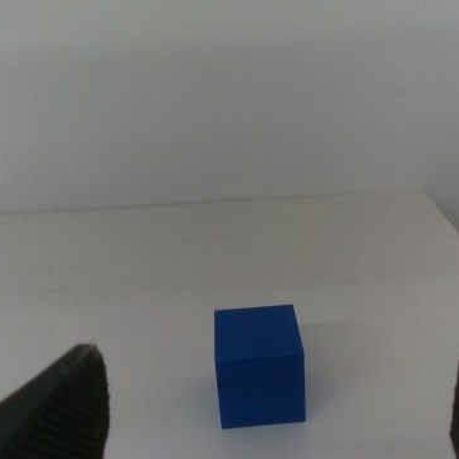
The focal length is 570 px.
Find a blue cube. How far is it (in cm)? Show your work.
Position in the image: (259, 364)
Edges: (255, 308), (265, 425)
Size in pixels = √((265 - 255)² + (425 - 308)²) = 117 px
Physical size ≈ 6.8 cm
Distance = focal length × physical size / size in pixels = 570 × 6.8 / 117 = 33.1 cm
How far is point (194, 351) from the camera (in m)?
0.40
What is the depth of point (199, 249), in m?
0.56
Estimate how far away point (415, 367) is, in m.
0.38
